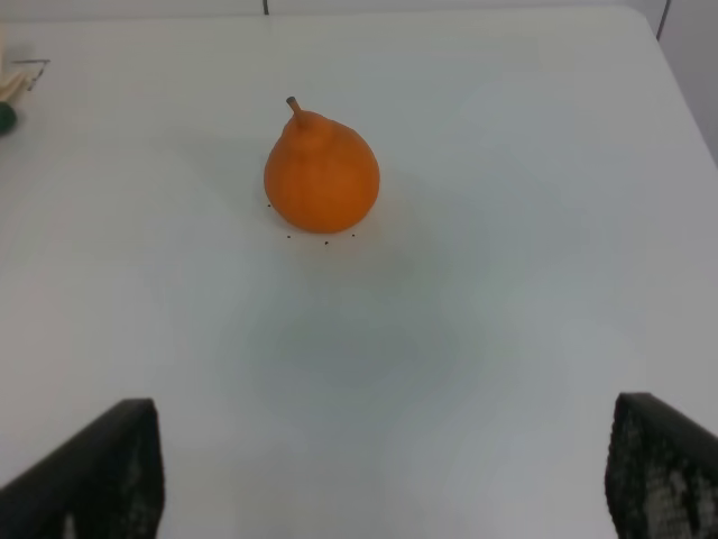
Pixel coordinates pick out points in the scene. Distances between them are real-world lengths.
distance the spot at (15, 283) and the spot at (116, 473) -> Looks like 0.384 meters.
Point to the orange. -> (322, 173)
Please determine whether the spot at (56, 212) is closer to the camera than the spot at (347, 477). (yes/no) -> no
